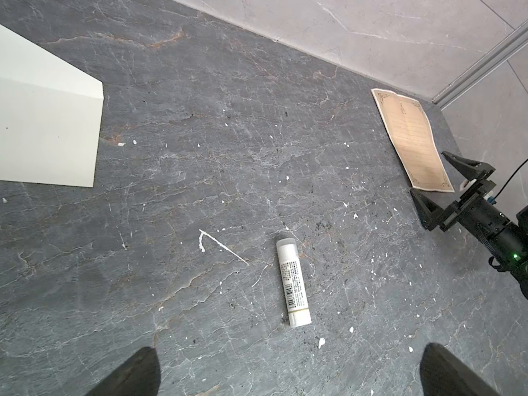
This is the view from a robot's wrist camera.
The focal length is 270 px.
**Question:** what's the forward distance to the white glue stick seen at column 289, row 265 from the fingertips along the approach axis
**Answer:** The axial distance from the jaws to the white glue stick seen at column 289, row 265 is 7.9 in.

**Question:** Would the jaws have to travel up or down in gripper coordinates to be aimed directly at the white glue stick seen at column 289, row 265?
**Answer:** In the tool frame, pointing straight at the white glue stick seen at column 289, row 265 requires the gripper to move down.

